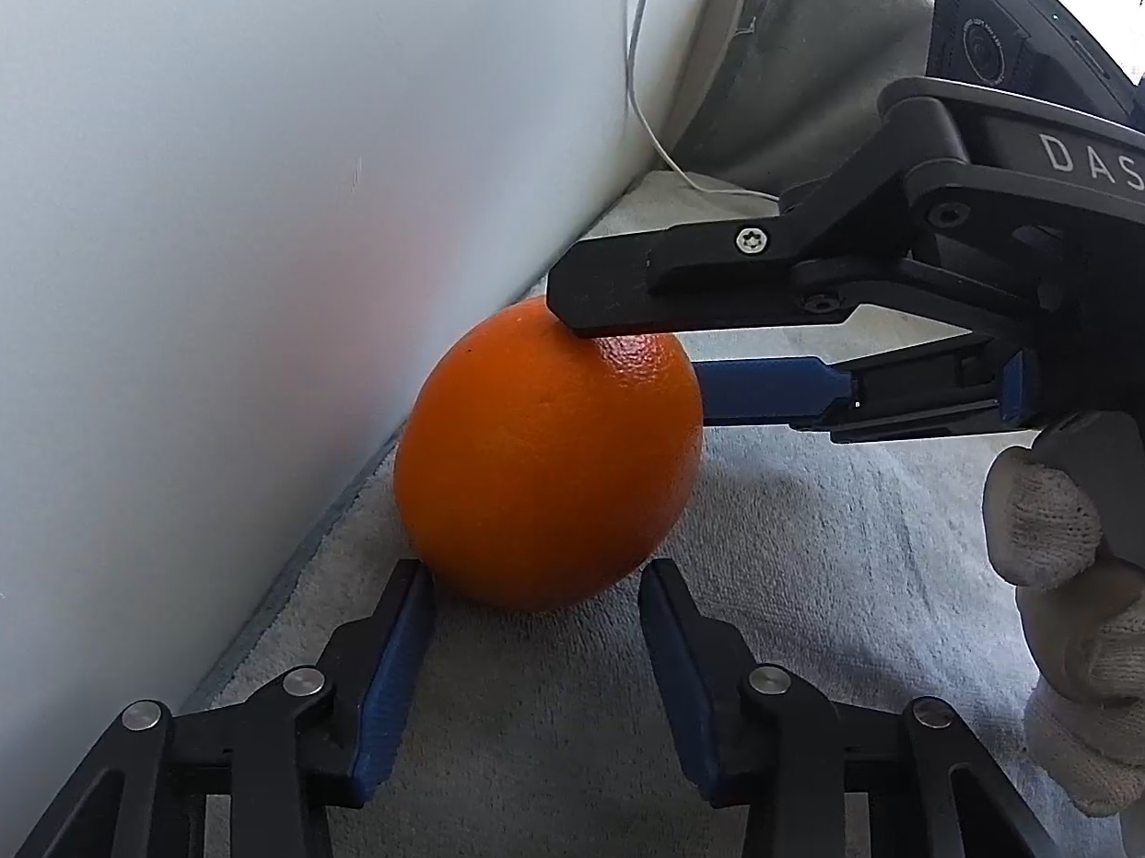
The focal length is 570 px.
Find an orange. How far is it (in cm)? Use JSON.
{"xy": [548, 461], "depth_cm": 9.1}
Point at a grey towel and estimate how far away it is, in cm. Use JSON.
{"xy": [806, 553], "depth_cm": 15.3}
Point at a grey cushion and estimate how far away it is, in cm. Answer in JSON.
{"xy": [824, 47], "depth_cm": 25.9}
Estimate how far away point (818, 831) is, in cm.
4.4
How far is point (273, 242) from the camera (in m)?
0.077
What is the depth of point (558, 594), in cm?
10.4
